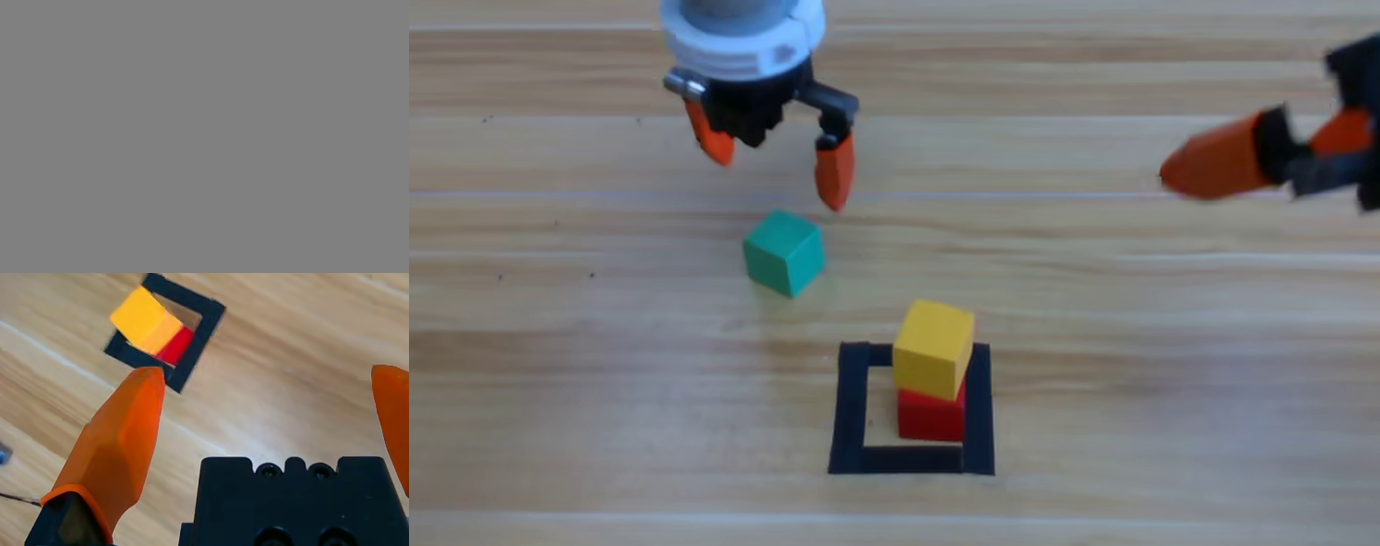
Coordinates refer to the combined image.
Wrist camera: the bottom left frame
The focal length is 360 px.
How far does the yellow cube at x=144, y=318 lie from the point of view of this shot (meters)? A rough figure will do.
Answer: The camera sees the yellow cube at x=144, y=318 at a depth of 0.30 m.
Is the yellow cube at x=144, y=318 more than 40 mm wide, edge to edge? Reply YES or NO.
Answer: YES.
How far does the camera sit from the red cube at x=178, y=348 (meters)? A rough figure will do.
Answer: The red cube at x=178, y=348 is at a depth of 0.36 m.
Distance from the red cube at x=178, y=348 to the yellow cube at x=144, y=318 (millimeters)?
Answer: The yellow cube at x=144, y=318 and the red cube at x=178, y=348 are 65 mm apart.
